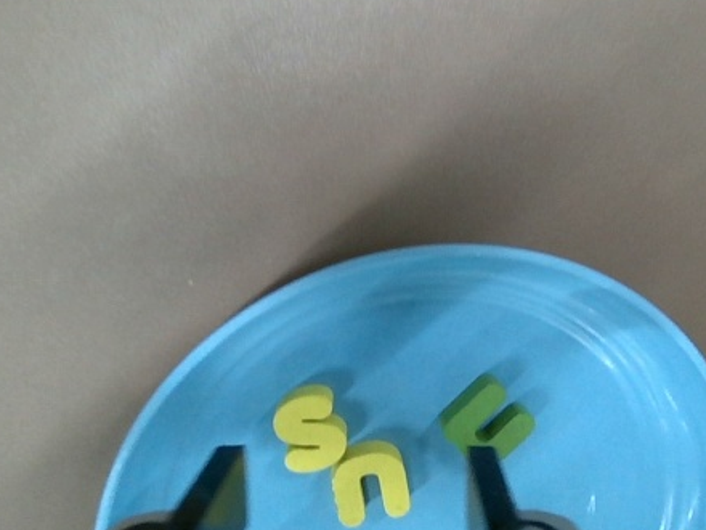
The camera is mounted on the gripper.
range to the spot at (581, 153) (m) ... 0.186
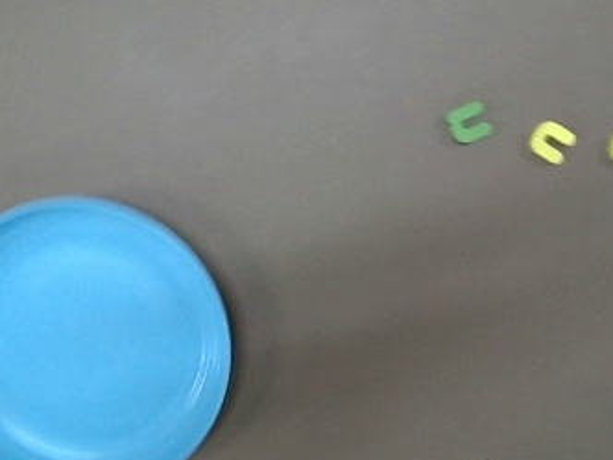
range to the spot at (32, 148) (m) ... 0.466
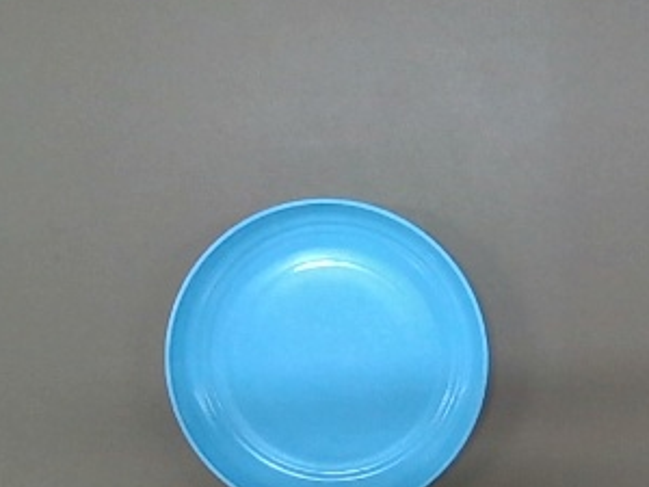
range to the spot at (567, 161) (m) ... 0.517
